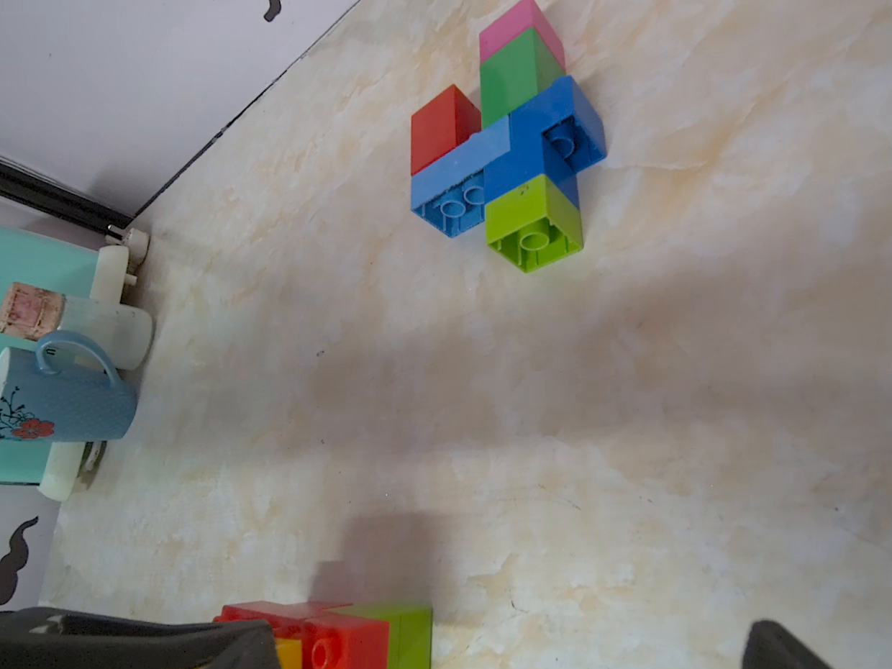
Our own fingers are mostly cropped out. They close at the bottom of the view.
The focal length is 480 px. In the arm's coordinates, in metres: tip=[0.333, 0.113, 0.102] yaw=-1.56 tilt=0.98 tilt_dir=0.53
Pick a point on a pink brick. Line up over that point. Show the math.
Pink brick: at (522, 17)
Going straight down, the gripper lands at: (672, 621)
Gap right in the image ≈ -0.030 m
Gap up in the image ≈ 0.244 m
Image right, in the arm's axes = (cos(yaw), sin(yaw)) = (cos(-1.56), sin(-1.56)) = (0.011, -1.000)
Image up, in the arm's axes = (-sin(yaw), cos(yaw)) = (1.000, 0.011)
Move = gap right * image right + gap up * image up = -0.030 * (0.011, -1.000) + 0.244 * (1.000, 0.011) = (0.244, 0.033) m
Goal = tip + move = (0.333, 0.113) + (0.244, 0.033) = (0.577, 0.146) m
Distance to move = sqrt(0.244^2 + 0.033^2) = 0.246 m
Already lined up (within 0.02 m)? 0.246 >= 0.02, so no
